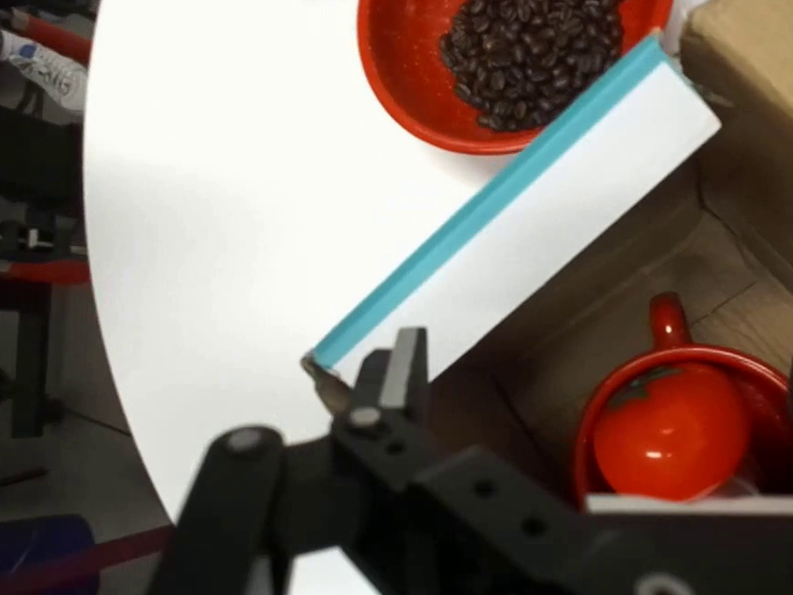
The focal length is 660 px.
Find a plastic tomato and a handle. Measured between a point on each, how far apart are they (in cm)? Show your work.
Plastic tomato: pixel (670, 435), depth ≈ 22.9 cm
Handle: pixel (668, 318), depth ≈ 26.3 cm
Offset across the image ≈ 3.9 cm
Depth offset = 26.3 - 22.9 = 3.4 cm
Total distance = √(offset across the image² + depth offset²) = √(3.9² + 3.4²) = 5.2 cm
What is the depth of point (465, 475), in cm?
9.4
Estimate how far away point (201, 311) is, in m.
0.434
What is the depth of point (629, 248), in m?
0.305
